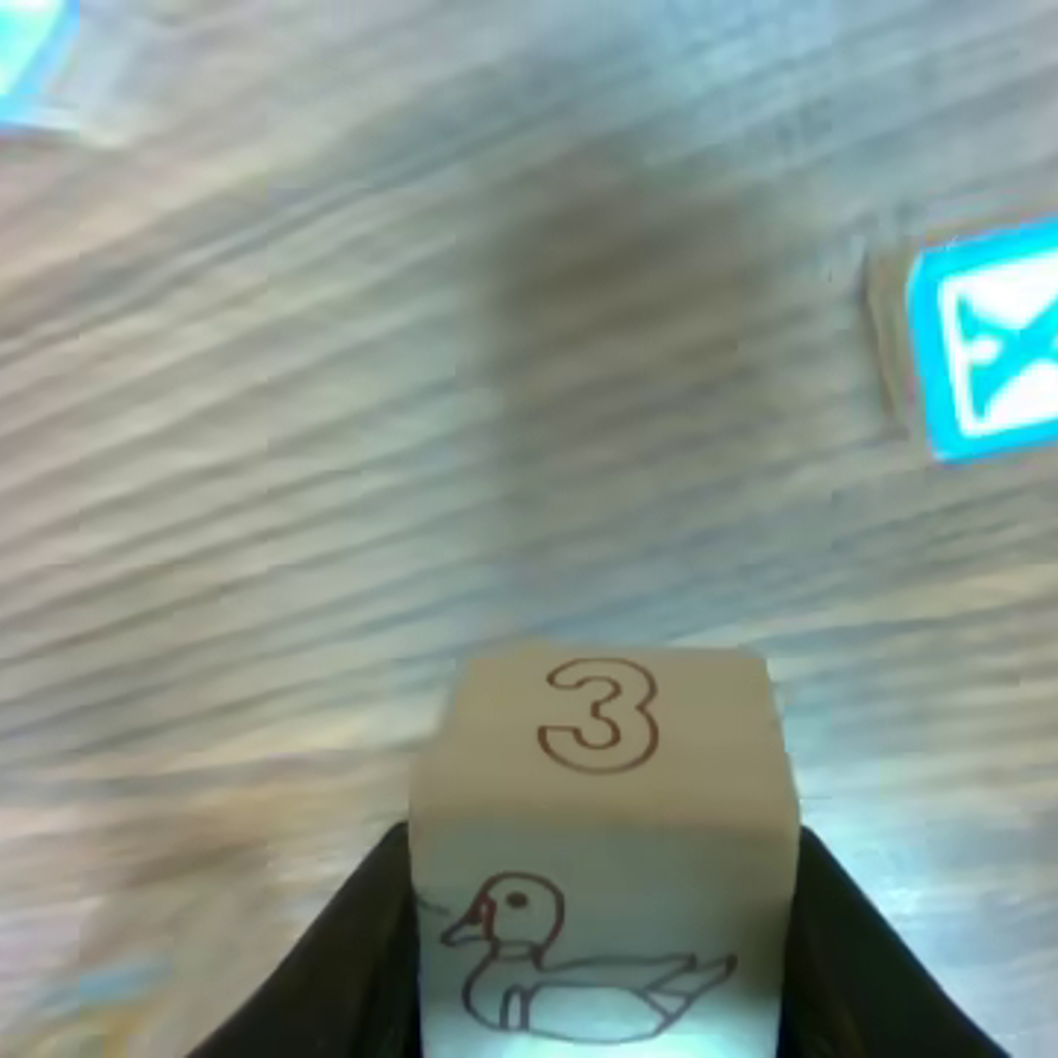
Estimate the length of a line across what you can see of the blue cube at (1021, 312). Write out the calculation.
Physical size ≈ 2.9 cm
Endpoints: (1003, 233), (1051, 439)
Size in the image = √((1051 - 1003)² + (439 - 233)²) = 212 px
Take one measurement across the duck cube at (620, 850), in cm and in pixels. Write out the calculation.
Physical size ≈ 3.0 cm
Endpoints: (412, 850), (797, 850)
Size in the image = 797 - 412 = 385 px
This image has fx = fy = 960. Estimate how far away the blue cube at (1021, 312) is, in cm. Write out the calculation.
Distance from the camera = focal length · physical size / size in the image = 960 · 2.9 / 212 = 13.1 cm
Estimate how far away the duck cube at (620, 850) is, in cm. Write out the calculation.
Distance from the camera = focal length · physical size / size in the image = 960 · 3.0 / 385 = 7.5 cm
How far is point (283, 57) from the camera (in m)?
0.149
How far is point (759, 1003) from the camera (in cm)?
7.8
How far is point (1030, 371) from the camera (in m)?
0.131
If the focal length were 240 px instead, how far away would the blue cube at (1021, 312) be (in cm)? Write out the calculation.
Distance from the camera = focal length · physical size / size in the image = 240 · 2.9 / 212 = 3.3 cm
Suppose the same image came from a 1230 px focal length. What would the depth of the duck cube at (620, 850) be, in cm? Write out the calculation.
Distance from the camera = focal length · physical size / size in the image = 1230 · 3.0 / 385 = 9.6 cm
